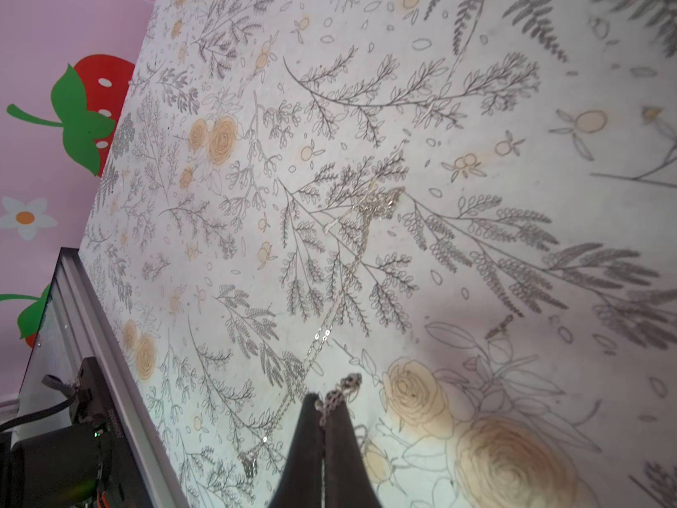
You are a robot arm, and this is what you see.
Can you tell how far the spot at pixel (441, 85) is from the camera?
About 0.141 m.
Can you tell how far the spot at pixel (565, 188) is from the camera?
About 0.113 m.
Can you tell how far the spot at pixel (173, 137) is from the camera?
About 0.278 m.
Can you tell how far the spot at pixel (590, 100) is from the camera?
About 0.112 m.
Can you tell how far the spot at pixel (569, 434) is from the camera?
About 0.106 m.
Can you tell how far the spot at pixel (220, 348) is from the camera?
About 0.208 m.
